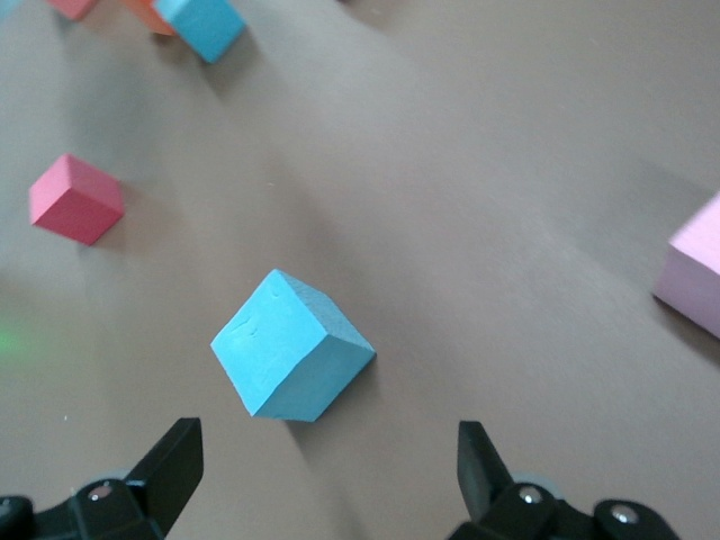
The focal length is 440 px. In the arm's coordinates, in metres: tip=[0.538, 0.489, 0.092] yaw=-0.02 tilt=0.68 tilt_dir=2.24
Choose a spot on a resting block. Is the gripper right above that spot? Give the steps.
Resting block: pixel (288, 351)
Going straight down, the gripper lands at: (424, 436)
Offset right in the image ≈ -0.052 m
Offset up in the image ≈ 0.043 m
Image right, in the arm's axes = (cos(yaw), sin(yaw)) = (cos(-0.02), sin(-0.02)) = (1.000, -0.020)
Image up, in the arm's axes = (-sin(yaw), cos(yaw)) = (0.020, 1.000)
Move = offset right × image right + offset up × image up = -0.052 × (1.000, -0.020) + 0.043 × (0.020, 1.000) = (-0.051, 0.044) m
Goal = tip + move = (0.538, 0.489) + (-0.051, 0.044) = (0.487, 0.533) m
Distance to move = √((-0.051)² + 0.044²) = 0.067 m
Lined up (within 0.02 m)? 0.067 ≥ 0.02, so no
